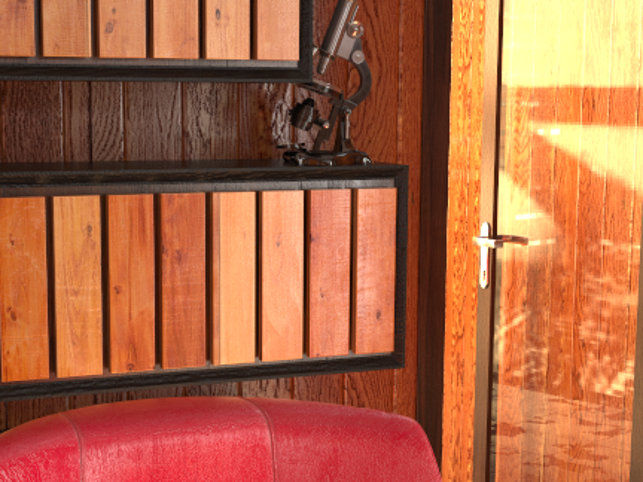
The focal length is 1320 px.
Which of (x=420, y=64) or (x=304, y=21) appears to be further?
(x=420, y=64)

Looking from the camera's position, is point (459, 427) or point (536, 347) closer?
point (536, 347)

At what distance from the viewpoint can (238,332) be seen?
7.76ft

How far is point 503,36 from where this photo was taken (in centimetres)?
363

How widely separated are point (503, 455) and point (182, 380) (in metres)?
1.60

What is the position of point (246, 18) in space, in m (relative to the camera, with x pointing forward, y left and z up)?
(2.31, 0.13, 0.39)

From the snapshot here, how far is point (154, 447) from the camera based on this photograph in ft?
5.04

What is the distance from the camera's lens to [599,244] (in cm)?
337

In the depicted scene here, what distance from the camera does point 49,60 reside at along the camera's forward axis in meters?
2.21

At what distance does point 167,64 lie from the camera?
229 centimetres

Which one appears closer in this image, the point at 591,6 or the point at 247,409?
the point at 247,409

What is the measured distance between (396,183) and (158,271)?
0.49 meters

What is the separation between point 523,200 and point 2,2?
5.99ft

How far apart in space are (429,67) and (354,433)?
1395mm

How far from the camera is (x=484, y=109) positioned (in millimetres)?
3697

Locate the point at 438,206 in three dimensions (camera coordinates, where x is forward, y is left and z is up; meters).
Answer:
(2.86, -0.25, 0.07)

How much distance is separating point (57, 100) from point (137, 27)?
35 centimetres

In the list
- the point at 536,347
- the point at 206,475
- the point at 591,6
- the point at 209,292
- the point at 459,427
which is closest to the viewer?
the point at 206,475

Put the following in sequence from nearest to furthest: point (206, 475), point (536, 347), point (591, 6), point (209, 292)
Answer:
point (206, 475)
point (209, 292)
point (591, 6)
point (536, 347)

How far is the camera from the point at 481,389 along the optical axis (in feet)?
12.4

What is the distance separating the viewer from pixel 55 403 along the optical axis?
8.43 ft

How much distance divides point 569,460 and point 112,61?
1.84 meters

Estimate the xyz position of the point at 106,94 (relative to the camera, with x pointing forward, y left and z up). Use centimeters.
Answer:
(255, 41, 28)
